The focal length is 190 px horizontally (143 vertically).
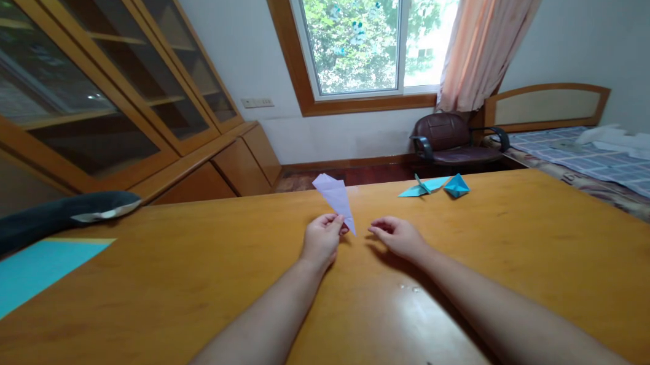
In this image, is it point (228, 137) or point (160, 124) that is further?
point (228, 137)

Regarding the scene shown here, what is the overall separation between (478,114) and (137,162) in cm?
230.2

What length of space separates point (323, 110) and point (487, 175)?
1.381 metres

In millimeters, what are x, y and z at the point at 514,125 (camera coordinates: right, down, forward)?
(1658, -654, 1374)

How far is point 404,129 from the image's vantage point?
1662mm

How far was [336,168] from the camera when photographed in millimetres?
1941

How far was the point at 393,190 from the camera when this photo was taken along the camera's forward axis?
568mm

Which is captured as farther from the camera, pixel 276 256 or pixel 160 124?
pixel 160 124

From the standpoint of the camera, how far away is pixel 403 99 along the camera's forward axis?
1455 mm

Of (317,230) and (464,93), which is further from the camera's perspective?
(464,93)

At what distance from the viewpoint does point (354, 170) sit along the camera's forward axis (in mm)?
1909

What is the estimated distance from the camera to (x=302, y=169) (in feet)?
6.689

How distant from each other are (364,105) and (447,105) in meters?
0.744

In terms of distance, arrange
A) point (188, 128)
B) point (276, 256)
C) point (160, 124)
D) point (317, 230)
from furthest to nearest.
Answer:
point (188, 128) → point (160, 124) → point (276, 256) → point (317, 230)

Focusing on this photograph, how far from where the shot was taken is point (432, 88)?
1447 millimetres

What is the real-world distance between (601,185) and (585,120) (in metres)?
1.245

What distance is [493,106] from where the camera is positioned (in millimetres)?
1287

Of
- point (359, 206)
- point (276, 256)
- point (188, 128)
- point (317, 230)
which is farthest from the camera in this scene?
point (188, 128)

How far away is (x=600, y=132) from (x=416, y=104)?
1475mm

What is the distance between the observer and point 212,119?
1331mm

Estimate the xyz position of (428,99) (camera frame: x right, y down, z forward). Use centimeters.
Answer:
(90.0, -95.7, 146.5)

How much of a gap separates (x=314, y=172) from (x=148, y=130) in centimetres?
125.4

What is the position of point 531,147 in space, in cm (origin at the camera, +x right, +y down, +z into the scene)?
(149.5, -32.7, 113.9)
